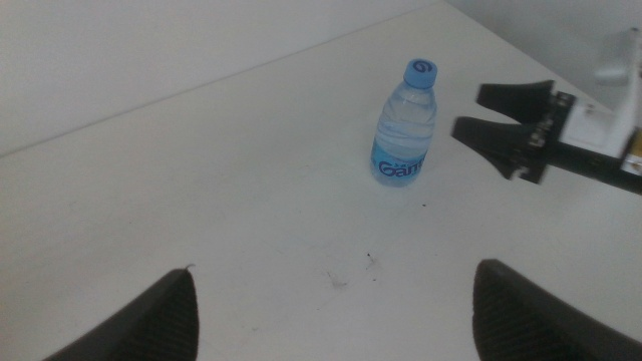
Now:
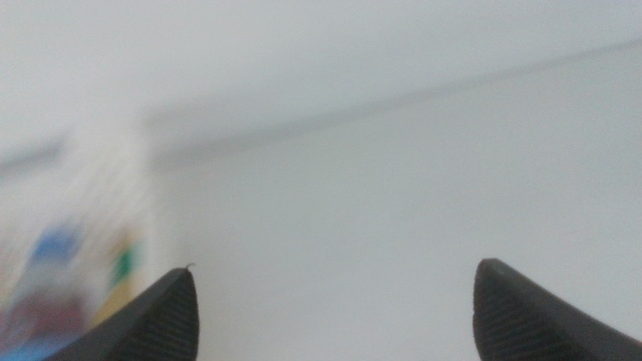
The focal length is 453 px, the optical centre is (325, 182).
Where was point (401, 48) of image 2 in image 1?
[133, 55]
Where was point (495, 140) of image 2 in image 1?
[231, 119]
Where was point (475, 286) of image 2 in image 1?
on the gripper
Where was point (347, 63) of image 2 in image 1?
[85, 72]
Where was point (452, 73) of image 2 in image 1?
[191, 73]
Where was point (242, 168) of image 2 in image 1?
[2, 181]
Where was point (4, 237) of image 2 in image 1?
out of view
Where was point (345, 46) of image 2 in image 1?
[77, 57]
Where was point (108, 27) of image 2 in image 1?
out of view
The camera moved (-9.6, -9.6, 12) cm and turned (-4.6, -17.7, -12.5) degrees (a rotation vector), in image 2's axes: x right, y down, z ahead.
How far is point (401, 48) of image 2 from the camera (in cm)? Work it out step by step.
In image 1: (133, 55)
Lens distortion: small
Corrected for the turn = (133, 55) rotated by (4.6, 17.7, 12.5) degrees = (313, 2)
Parallax in x = 313 - 401 = -88 px
Pixels from centre = 313 - 325 = -12 px
Depth = (focal length * move right - pixels from centre * move ahead) / parallax = (453 * (-9.6) - (-12) * 12) / (-88) = (-4348.8 - (-144)) / (-88) = -4204.8 / (-88) = 47.8 cm
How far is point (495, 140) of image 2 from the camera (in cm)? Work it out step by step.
In image 1: (231, 119)
Lens distortion: small
Corrected for the turn = (231, 119) rotated by (4.6, 17.7, 12.5) degrees = (391, 79)
Parallax in x = 391 - 495 = -104 px
Pixels from centre = 391 - 325 = 66 px
Depth = (focal length * move right - pixels from centre * move ahead) / parallax = (453 * (-9.6) - 66 * 12) / (-104) = (-4348.8 - 792) / (-104) = -5140.8 / (-104) = 49.4 cm
